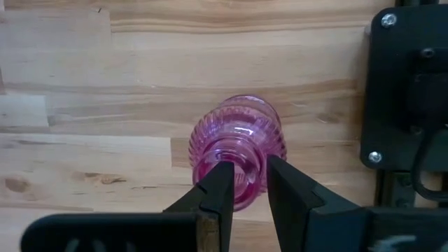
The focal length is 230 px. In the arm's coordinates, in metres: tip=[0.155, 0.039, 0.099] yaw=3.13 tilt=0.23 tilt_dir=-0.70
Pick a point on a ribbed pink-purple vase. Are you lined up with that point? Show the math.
Ribbed pink-purple vase: at (238, 140)
Where the gripper would land: (250, 165)
Gap right in the picture ≈ -0.006 m
Gap up in the picture ≈ 0.010 m
Picture right, in the arm's axes = (cos(yaw), sin(yaw)) = (cos(3.13), sin(3.13)) = (-1.000, 0.012)
Picture up, in the arm's axes = (-sin(yaw), cos(yaw)) = (-0.012, -1.000)
Move = gap right × picture right + gap up × picture up = -0.006 × (-1.000, 0.012) + 0.010 × (-0.012, -1.000) = (0.006, -0.010) m
Goal = tip + move = (0.155, 0.039) + (0.006, -0.010) = (0.161, 0.029) m
Length of the move = √(0.006² + (-0.010)²) = 0.012 m
Lined up (within 0.02 m)? 0.012 < 0.02, so yes
